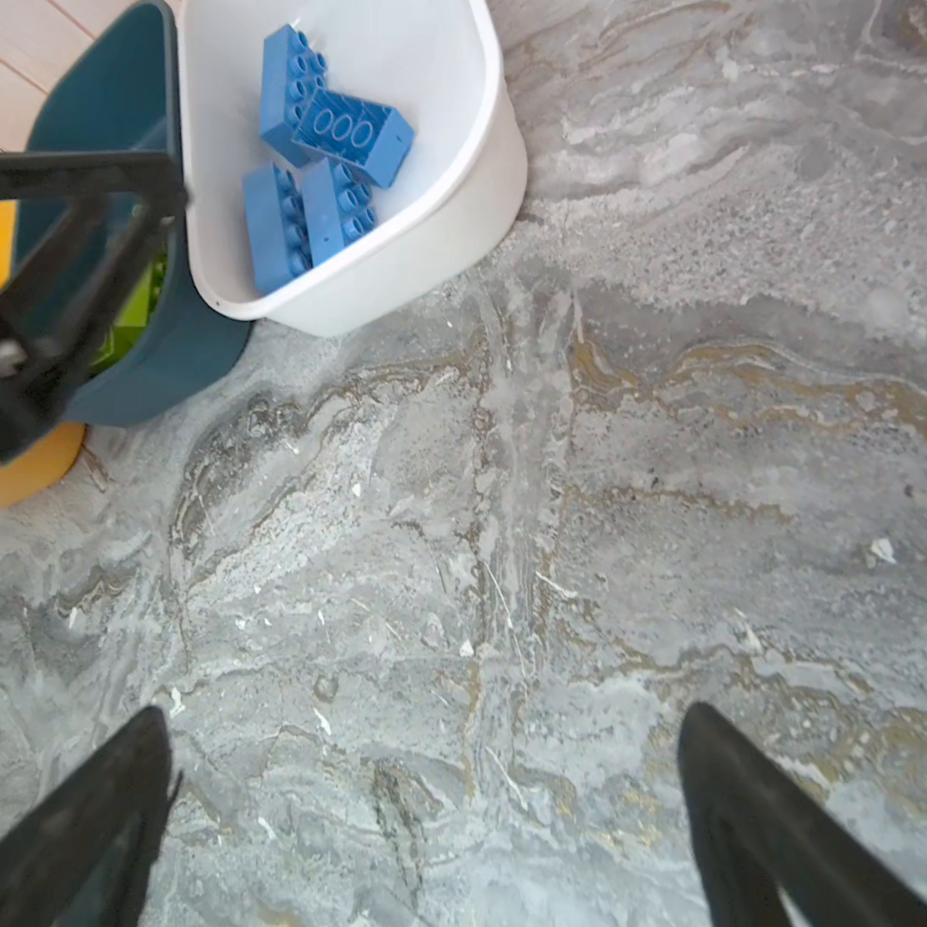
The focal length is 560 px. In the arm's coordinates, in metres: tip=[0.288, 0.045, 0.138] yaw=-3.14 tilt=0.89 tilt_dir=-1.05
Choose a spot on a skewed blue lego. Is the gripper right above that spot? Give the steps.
Skewed blue lego: pixel (353, 129)
Spot straight below the gripper: (621, 662)
Offset right in the picture ≈ -0.106 m
Offset up in the picture ≈ 0.235 m
Picture right, in the arm's axes = (cos(yaw), sin(yaw)) = (cos(-3.14), sin(-3.14)) = (-1.000, -0.002)
Picture up, in the arm's axes = (-sin(yaw), cos(yaw)) = (0.002, -1.000)
Move = offset right * picture right + offset up * picture up = -0.106 * (-1.000, -0.002) + 0.235 * (0.002, -1.000) = (0.106, -0.235) m
Target = tip + move = (0.288, 0.045) + (0.106, -0.235) = (0.394, -0.190) m
Distance to move = sqrt(0.106^2 + (-0.235)^2) = 0.258 m
Lined up (within 0.02 m)? 0.258 >= 0.02, so no
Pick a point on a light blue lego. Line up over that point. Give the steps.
Light blue lego: pixel (336, 192)
Spot straight below the gripper: (621, 662)
Offset right in the picture ≈ -0.108 m
Offset up in the picture ≈ 0.196 m
Picture right, in the arm's axes = (cos(yaw), sin(yaw)) = (cos(-3.14), sin(-3.14)) = (-1.000, -0.002)
Picture up, in the arm's axes = (-sin(yaw), cos(yaw)) = (0.002, -1.000)
Move = offset right * picture right + offset up * picture up = -0.108 * (-1.000, -0.002) + 0.196 * (0.002, -1.000) = (0.108, -0.196) m
Target = tip + move = (0.288, 0.045) + (0.108, -0.196) = (0.396, -0.151) m
Distance to move = sqrt(0.108^2 + (-0.196)^2) = 0.224 m
Lined up before moving (within 0.02 m)? 0.224 >= 0.02, so no
